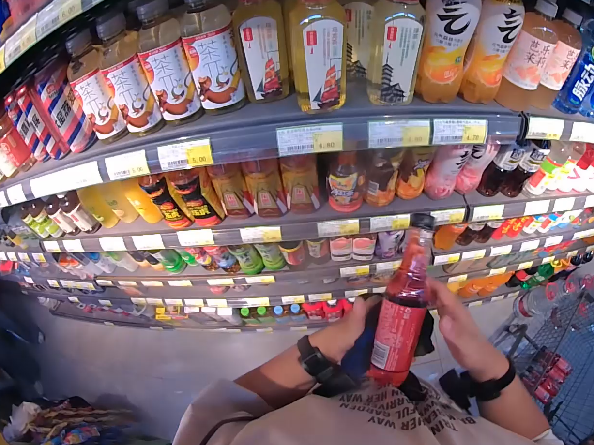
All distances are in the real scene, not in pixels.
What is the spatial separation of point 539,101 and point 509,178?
9.62 inches

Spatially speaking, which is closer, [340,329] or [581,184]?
[340,329]

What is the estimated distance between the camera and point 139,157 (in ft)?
1.272

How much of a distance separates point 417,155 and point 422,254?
22.1cm

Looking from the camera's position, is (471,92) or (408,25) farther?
(471,92)

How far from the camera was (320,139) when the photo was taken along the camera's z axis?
1.210ft

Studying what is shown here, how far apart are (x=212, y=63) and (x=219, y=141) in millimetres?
106

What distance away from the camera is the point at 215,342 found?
57.93 inches

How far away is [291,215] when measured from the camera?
592mm

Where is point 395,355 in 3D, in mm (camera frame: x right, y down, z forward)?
(111, 165, 322)

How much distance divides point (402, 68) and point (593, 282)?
5.850ft

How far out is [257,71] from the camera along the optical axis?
34.1 cm

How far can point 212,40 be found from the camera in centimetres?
29.0

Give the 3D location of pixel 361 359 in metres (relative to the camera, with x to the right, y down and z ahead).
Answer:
(0.078, 0.185, 0.361)

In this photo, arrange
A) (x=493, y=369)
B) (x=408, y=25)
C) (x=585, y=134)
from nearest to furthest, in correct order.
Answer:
1. (x=408, y=25)
2. (x=493, y=369)
3. (x=585, y=134)

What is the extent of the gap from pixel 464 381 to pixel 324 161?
1.484 feet

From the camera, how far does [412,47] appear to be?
27.6 centimetres

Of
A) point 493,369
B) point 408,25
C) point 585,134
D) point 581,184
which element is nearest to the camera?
point 408,25

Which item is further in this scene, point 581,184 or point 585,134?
point 581,184

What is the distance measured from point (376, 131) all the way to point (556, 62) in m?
0.301

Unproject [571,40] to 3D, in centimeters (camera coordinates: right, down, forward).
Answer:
(37.2, -26.2, 22.1)

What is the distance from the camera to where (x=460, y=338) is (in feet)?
0.918

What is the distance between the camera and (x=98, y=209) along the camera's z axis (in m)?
0.571
